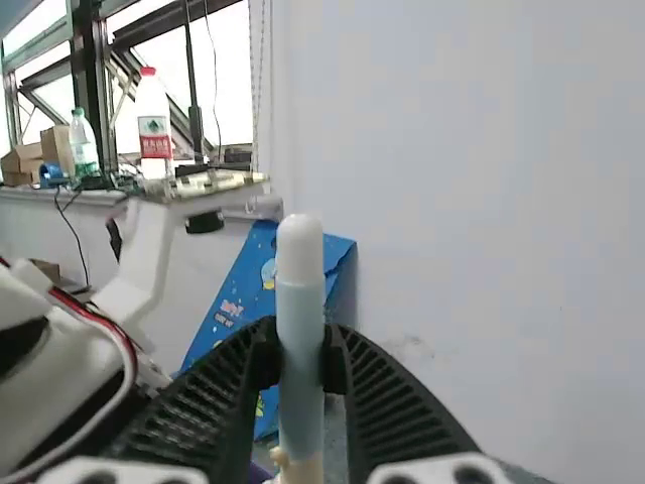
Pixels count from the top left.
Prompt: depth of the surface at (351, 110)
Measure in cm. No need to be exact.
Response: 57 cm

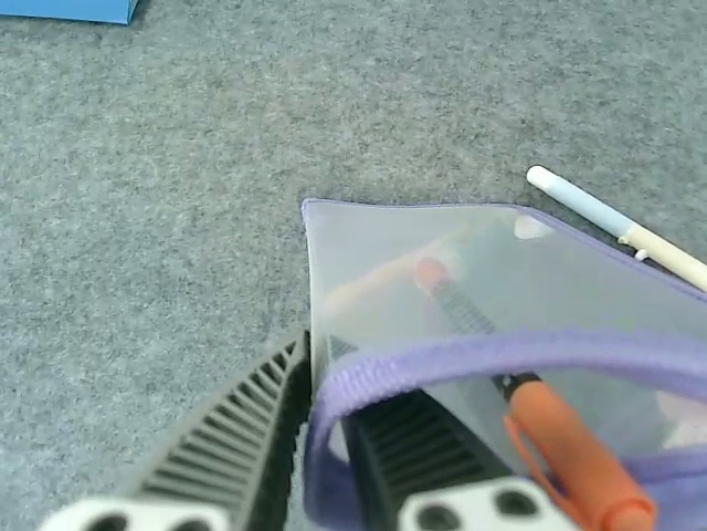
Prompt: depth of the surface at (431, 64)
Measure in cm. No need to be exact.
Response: 33 cm

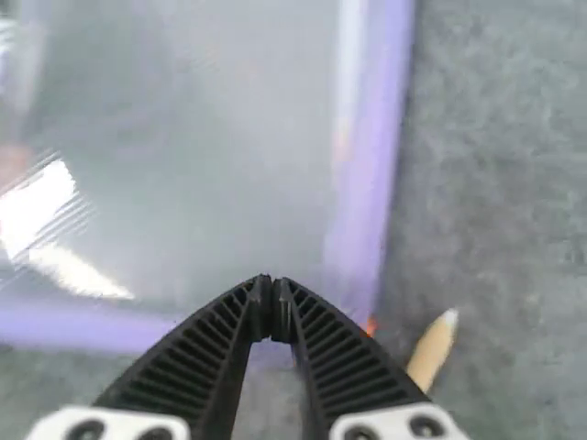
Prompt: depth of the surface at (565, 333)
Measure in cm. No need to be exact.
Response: 18 cm

